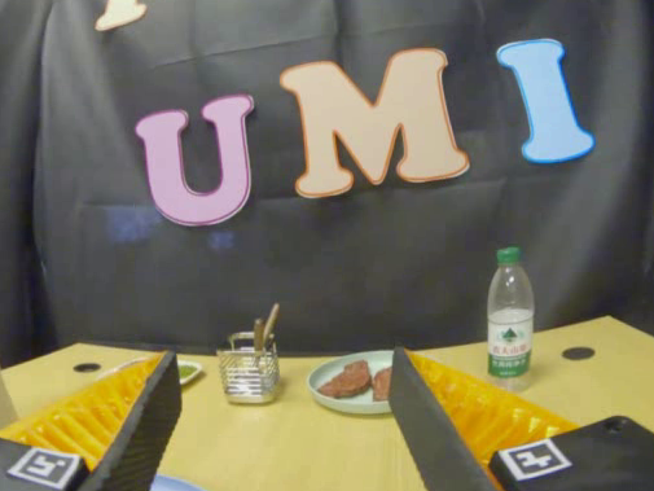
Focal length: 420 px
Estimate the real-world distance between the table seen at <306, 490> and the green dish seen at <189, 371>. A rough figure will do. about 17 inches
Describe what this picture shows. A gripper with orange and black fingers faces a light wooden table holding plates of food and a small metal basket, with a dark cloth backdrop behind it.
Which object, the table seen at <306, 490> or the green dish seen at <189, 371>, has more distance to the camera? the green dish
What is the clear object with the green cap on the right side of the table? It is a plastic drink bottle.
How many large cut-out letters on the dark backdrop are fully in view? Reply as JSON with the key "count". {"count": 3}
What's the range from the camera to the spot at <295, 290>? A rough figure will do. about 36 inches
